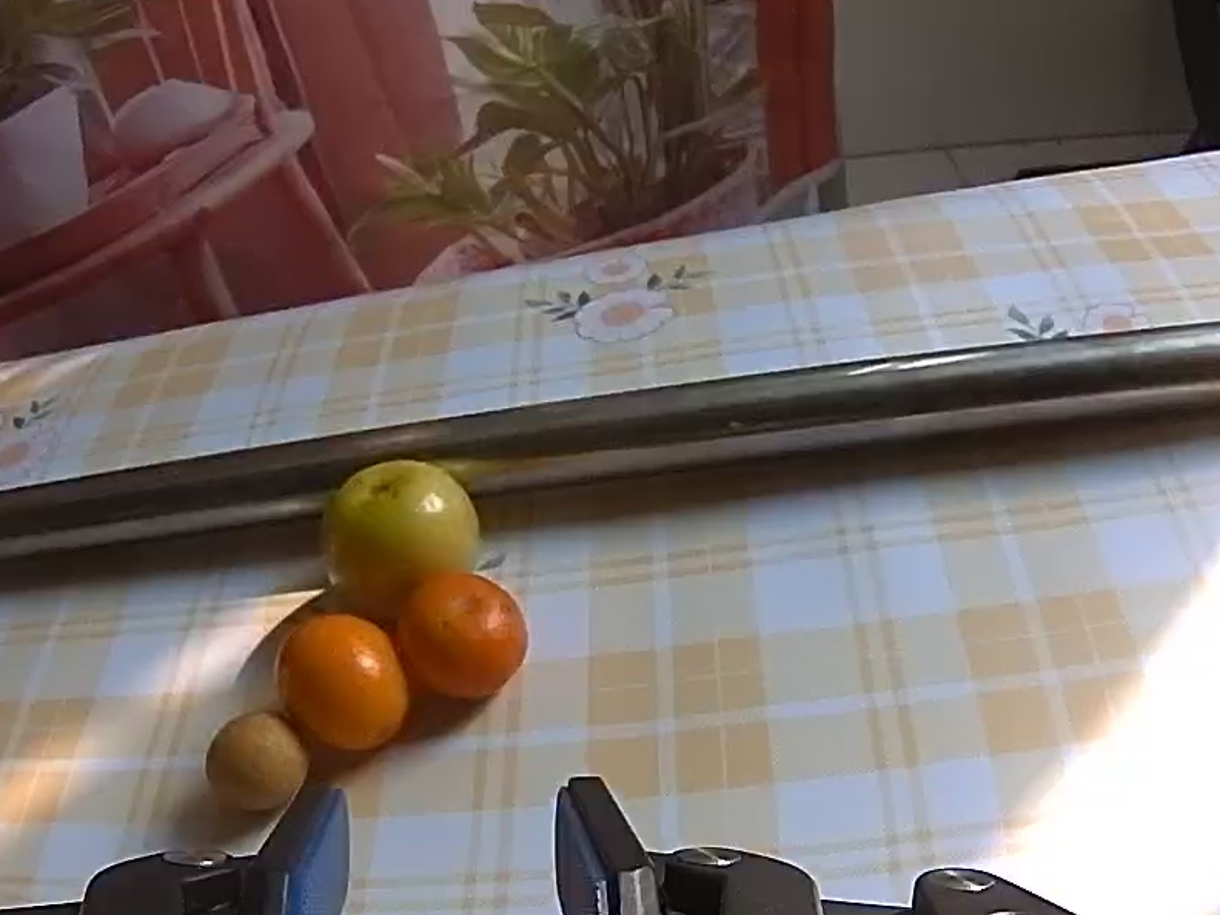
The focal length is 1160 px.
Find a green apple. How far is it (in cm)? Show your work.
Pixel: (402, 524)
Edges: (329, 573), (463, 490)
Size in the image = √((463 − 329)² + (573 − 490)²) = 158 px
Real size ≈ 4.6 cm
Depth = focal length × real size / size in the image = 1160 × 4.6 / 158 = 33.8 cm
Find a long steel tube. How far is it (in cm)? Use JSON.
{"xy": [641, 435], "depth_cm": 35.1}
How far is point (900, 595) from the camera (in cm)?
30.7
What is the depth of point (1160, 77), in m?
1.173
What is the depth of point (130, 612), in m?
0.390
